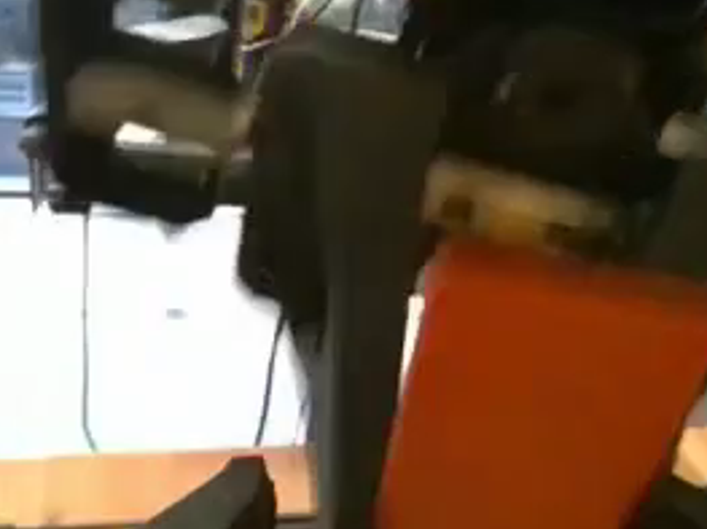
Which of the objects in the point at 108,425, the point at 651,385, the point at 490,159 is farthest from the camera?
the point at 108,425

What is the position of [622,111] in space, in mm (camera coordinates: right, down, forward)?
(52, -29, 171)

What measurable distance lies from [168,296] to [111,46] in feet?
8.617

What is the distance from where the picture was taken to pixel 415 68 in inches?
6.96

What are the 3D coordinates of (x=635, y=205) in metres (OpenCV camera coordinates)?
(0.056, -0.011, 0.173)

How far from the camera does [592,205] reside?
0.549 ft

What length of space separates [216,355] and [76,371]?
0.378 m

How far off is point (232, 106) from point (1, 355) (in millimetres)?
2344

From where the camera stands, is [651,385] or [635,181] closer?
[651,385]

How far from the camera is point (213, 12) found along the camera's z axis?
187 mm

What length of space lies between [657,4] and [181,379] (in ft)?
7.232

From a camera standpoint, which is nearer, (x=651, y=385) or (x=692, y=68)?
(x=651, y=385)

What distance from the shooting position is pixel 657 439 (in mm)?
92

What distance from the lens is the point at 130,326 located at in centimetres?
253.6

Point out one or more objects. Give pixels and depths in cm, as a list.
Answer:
- block [547,439]: 9.5 cm

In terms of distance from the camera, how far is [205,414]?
2.145m

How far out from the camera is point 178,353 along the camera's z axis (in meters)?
2.412

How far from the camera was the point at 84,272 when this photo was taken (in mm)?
2668
